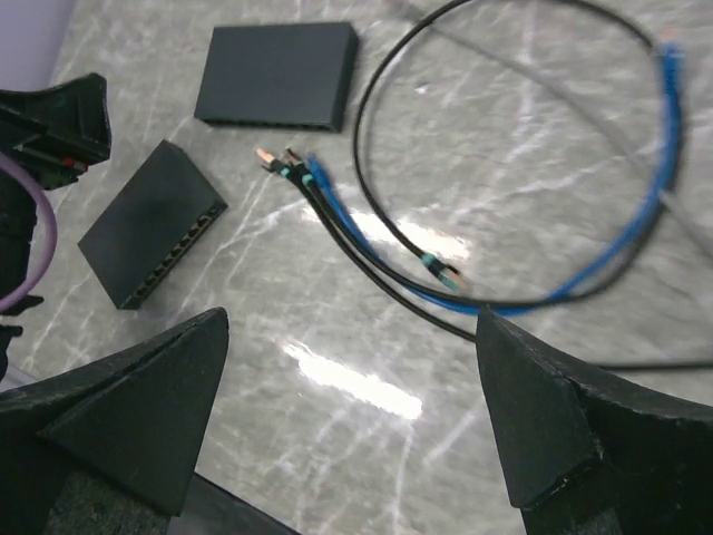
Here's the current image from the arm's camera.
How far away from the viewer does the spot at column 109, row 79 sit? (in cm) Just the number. 53.7
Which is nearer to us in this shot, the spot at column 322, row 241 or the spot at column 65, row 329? spot at column 322, row 241
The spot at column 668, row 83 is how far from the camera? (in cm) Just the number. 32.3
